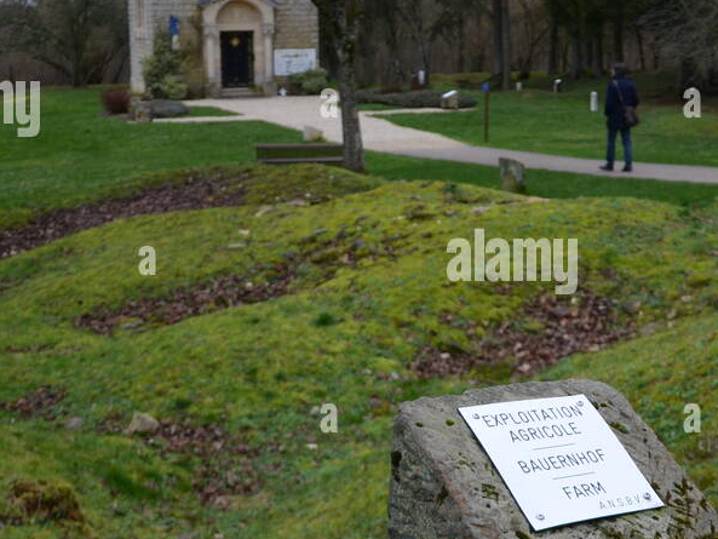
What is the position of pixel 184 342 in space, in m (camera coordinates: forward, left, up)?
(14.98, 2.03, -0.86)

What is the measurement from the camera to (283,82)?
56.6 m

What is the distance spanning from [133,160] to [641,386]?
22339 mm

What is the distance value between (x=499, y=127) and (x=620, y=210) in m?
19.5

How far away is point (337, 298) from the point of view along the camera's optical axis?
52.8 feet

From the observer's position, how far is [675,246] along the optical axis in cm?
1679

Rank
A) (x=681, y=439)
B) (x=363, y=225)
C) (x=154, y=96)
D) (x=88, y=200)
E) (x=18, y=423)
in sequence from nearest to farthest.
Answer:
(x=681, y=439) < (x=18, y=423) < (x=363, y=225) < (x=88, y=200) < (x=154, y=96)

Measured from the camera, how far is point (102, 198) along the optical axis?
25.5 m

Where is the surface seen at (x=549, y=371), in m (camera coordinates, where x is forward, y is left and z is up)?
(13.11, -2.03, -1.09)

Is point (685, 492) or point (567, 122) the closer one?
point (685, 492)

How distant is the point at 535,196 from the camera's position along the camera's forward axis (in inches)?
810

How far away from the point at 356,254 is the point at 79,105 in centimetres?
3928

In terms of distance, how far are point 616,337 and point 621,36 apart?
47.1 metres

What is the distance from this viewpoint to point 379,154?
2918 cm

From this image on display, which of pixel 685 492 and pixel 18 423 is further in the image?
pixel 18 423

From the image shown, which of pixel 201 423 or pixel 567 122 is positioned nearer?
pixel 201 423

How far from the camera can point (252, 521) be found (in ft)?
35.3

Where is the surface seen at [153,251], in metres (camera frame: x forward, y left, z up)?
(19.30, 3.07, 0.26)

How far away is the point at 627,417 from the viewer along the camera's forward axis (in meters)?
4.30

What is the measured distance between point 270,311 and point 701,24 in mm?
23311

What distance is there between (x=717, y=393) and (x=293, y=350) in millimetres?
5762

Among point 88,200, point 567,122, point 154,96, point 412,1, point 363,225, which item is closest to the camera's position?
point 363,225

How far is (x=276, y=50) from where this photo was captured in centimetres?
5678
